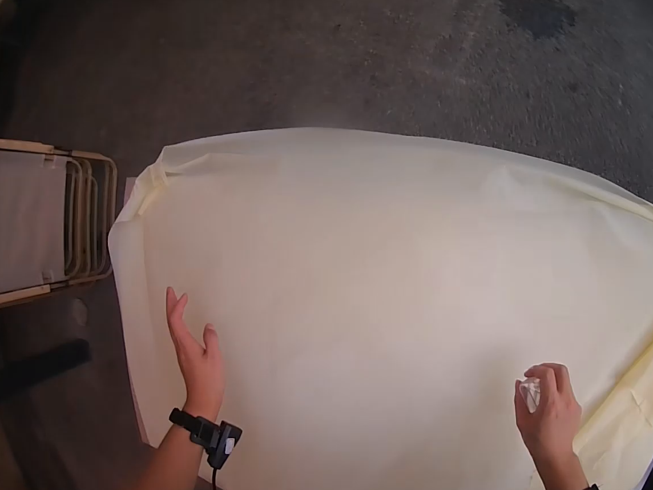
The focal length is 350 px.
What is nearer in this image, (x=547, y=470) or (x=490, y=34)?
(x=547, y=470)

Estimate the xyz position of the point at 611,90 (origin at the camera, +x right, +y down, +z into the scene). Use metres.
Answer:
(0.991, -0.604, 0.869)

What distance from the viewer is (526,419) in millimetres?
352

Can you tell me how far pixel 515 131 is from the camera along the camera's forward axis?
961 mm

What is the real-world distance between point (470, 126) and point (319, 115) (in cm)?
48.8

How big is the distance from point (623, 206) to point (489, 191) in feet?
0.793

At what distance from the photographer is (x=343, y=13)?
3.503 ft

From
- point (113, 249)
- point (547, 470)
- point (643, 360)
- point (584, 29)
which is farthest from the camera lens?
point (584, 29)

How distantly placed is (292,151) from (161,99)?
1.132m

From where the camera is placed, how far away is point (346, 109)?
1083mm

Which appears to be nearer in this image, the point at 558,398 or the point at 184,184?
the point at 558,398

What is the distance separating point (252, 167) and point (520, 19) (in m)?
1.144

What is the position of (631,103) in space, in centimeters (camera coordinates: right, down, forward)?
(107.2, -56.5, 84.2)

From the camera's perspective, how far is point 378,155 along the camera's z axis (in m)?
0.446

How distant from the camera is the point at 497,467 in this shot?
419mm

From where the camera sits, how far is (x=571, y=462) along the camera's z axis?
29.2 cm

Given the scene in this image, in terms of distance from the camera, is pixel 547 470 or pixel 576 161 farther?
pixel 576 161

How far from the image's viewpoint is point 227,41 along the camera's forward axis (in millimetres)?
1200

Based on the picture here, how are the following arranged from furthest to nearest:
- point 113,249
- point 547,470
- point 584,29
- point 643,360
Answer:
point 584,29 → point 113,249 → point 643,360 → point 547,470

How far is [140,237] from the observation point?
1.991 ft

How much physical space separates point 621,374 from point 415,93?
0.973m

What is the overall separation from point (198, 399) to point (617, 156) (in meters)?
1.354

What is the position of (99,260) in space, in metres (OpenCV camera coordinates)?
(-1.011, 0.045, 1.309)
